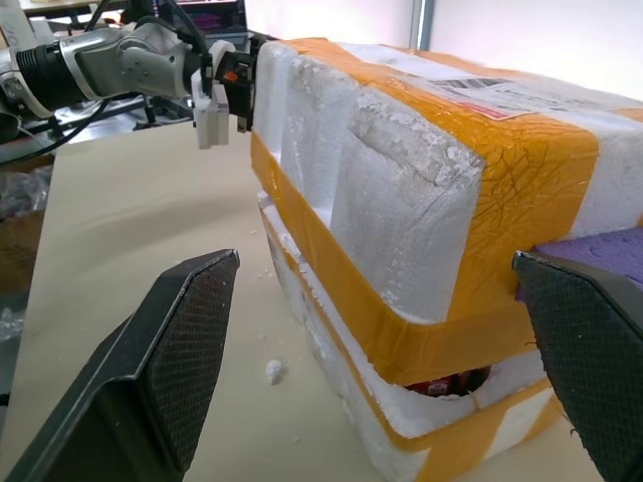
Which one is more distant from the lens: pixel (x=384, y=459) or pixel (x=180, y=67)? Answer in JSON. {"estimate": "pixel (x=180, y=67)"}
What's the distance from my viewpoint to pixel (x=628, y=244), in centimetres? Answer in JSON. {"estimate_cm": 10.9}
From where this photo was taken, how far away is pixel (x=31, y=422), in centimetres? Answer in JSON. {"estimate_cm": 30.9}
camera to pixel (x=615, y=249) distance pls
[centimetres] Answer in JSON. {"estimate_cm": 10.7}
How far back from the lens is pixel (x=439, y=262), in centimetres? Answer in JSON. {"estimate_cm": 10.9}
Depth of pixel (x=365, y=74) from the viewer, in centimetres? Answer in JSON. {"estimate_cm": 15.3}
